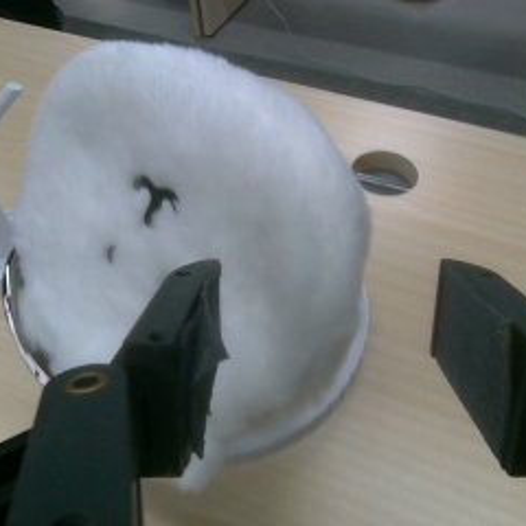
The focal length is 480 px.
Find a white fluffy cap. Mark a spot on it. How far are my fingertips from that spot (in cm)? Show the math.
Where the fingertips would meet: at (321, 290), depth ≈ 11.2 cm
White fluffy cap: at (180, 220), depth ≈ 15.4 cm
Ahead = object depth - fingertip depth = 15.4 - 11.2 = 4.2 cm
Right of the fingertips ≈ -4.2 cm
Down from the fingertips ≈ -2.0 cm
Straight-line distance = √(ahead² + right² + down²) = √(4.2² + (-4.2)² + (-2.0)²) = 6.3 cm
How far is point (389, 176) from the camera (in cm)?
36.1
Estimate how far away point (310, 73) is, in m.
1.572
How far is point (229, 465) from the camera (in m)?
0.230
